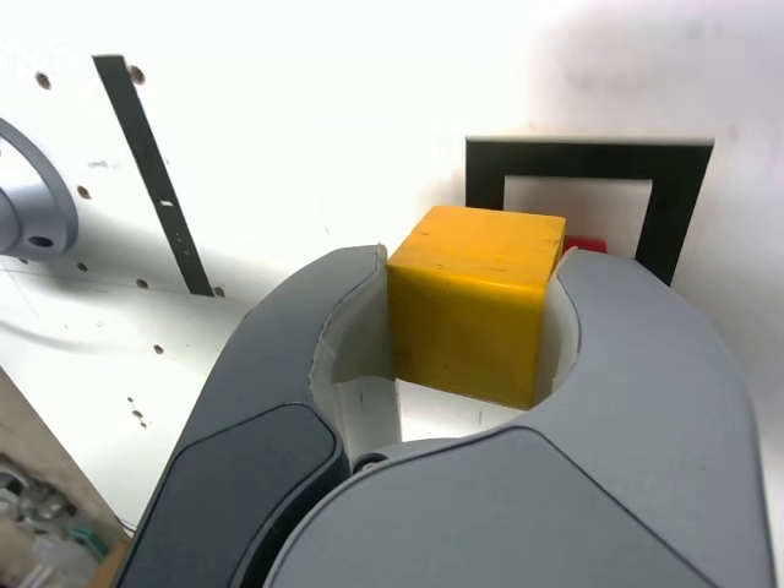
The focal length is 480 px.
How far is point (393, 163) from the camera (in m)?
0.229
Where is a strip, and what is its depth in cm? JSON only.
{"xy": [153, 172], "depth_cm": 27.5}
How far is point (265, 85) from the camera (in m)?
0.225
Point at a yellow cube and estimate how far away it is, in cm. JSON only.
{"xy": [472, 306], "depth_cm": 11.2}
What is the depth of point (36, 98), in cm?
26.9
